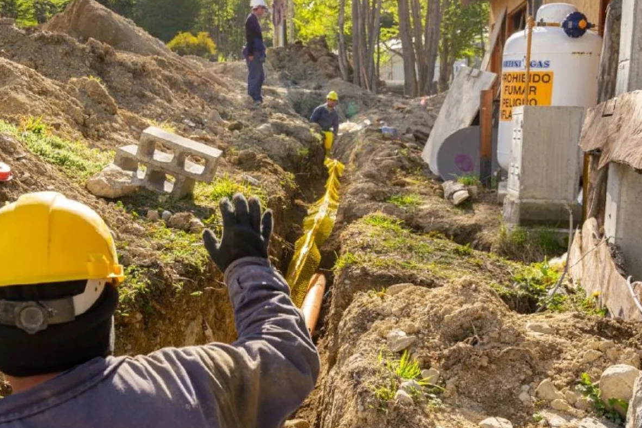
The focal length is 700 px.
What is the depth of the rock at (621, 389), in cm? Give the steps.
Edge pixels: (623, 363), (609, 407)
Real span ≈ 21.1 cm
Apparent span = sqrt((623 - 609)^2 + (407 - 363)^2) = 46 px
Distance = focal length * real span / apparent span = 700 * 21.1 / 46 = 321.1 cm
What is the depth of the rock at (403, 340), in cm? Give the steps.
Edge pixels: (386, 339), (416, 339)
Real span ≈ 17.3 cm
Apparent span = 416 - 386 = 30 px
Distance = focal length * real span / apparent span = 700 * 17.3 / 30 = 403.7 cm
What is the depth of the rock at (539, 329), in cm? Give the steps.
Edge pixels: (526, 326), (553, 330)
Real span ≈ 16.3 cm
Apparent span = sqrt((553 - 526)^2 + (330 - 326)^2) = 27 px
Distance = focal length * real span / apparent span = 700 * 16.3 / 27 = 422.6 cm
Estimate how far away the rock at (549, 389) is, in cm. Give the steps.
Edge pixels: (543, 379), (559, 399)
Real span ≈ 12.5 cm
Apparent span = sqrt((559 - 543)^2 + (399 - 379)^2) = 26 px
Distance = focal length * real span / apparent span = 700 * 12.5 / 26 = 336.5 cm
